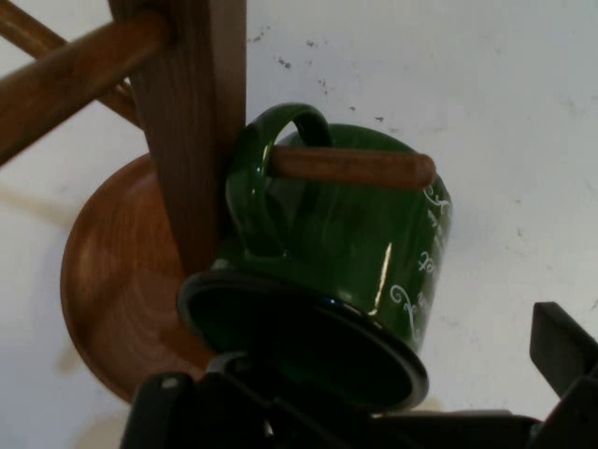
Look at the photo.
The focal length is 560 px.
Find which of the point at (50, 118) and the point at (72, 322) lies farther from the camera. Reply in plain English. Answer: The point at (72, 322) is more distant.
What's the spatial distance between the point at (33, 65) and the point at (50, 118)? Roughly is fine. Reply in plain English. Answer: 1 cm or so.
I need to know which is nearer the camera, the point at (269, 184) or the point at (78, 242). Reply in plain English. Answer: The point at (269, 184) is closer to the camera.
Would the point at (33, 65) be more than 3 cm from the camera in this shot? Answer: yes
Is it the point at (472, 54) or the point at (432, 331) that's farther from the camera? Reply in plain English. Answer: The point at (472, 54).
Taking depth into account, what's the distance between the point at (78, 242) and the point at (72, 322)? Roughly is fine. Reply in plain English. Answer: Best guess: 4 cm.
